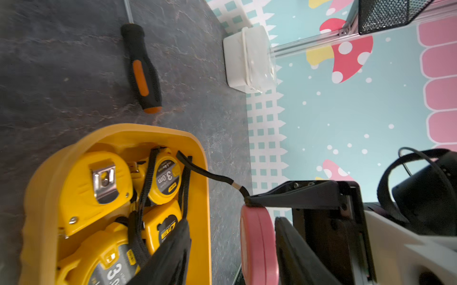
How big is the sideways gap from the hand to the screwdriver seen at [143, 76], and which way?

4.0 inches left

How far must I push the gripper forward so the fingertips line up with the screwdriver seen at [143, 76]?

5.3 inches

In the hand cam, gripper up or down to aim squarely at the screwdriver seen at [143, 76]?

up

